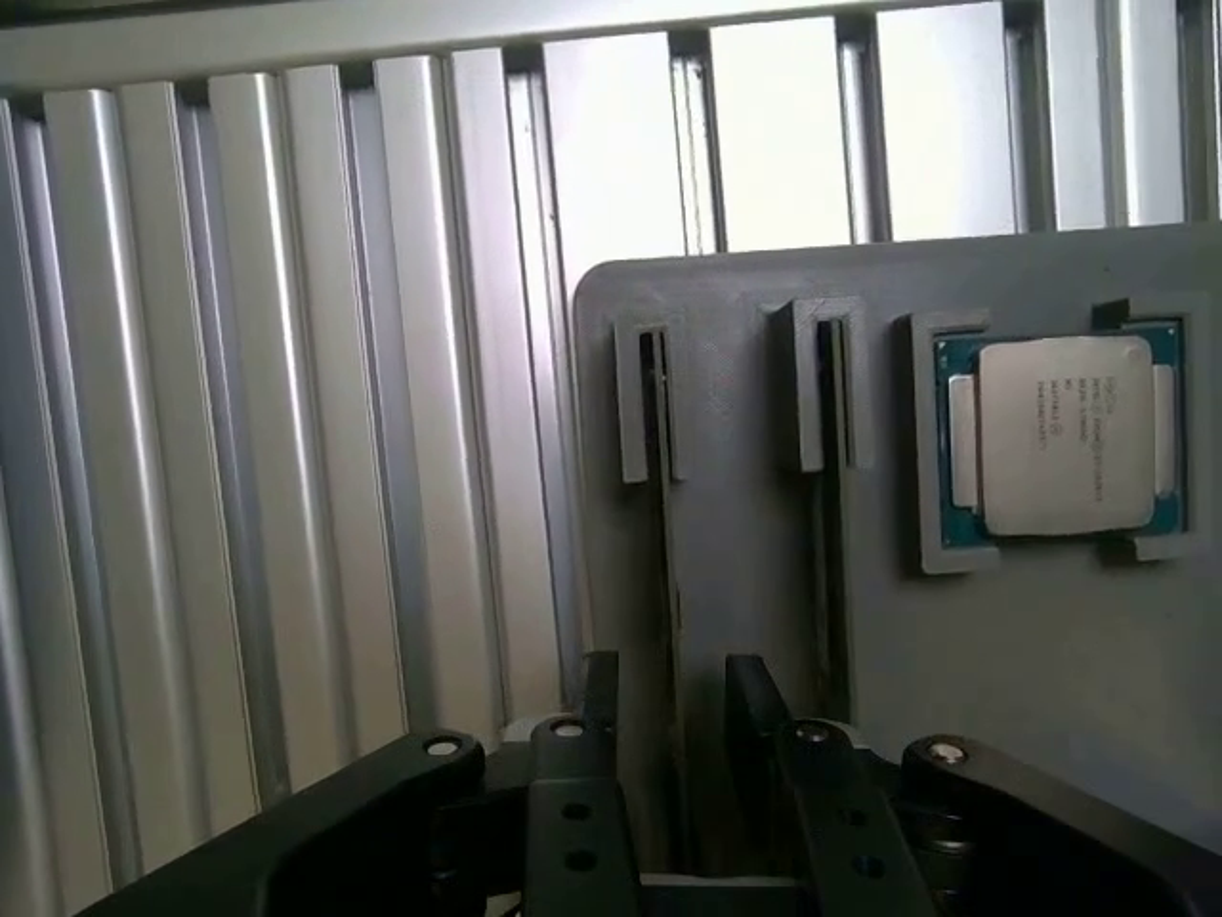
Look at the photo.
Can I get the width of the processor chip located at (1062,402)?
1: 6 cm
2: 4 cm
2: 4 cm
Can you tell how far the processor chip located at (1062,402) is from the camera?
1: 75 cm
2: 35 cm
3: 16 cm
3: 16 cm
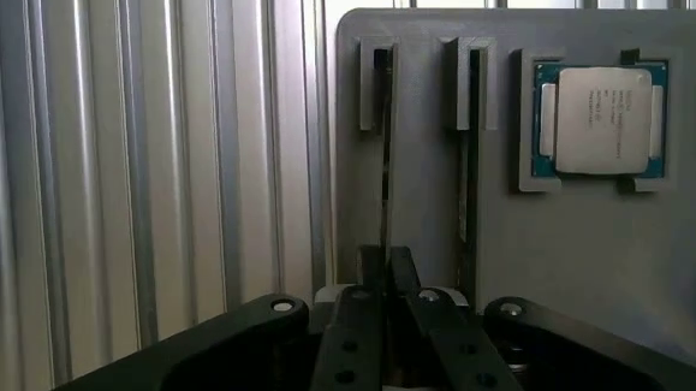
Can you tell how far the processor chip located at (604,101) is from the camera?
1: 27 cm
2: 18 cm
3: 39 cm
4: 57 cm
2: 18 cm
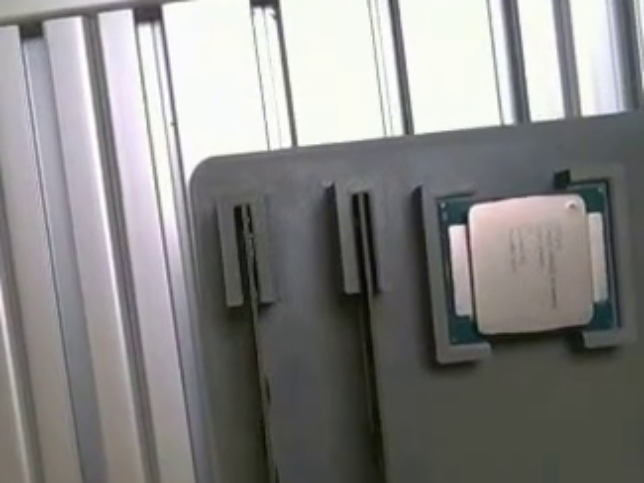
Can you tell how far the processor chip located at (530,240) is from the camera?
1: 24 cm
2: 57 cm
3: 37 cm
1: 24 cm
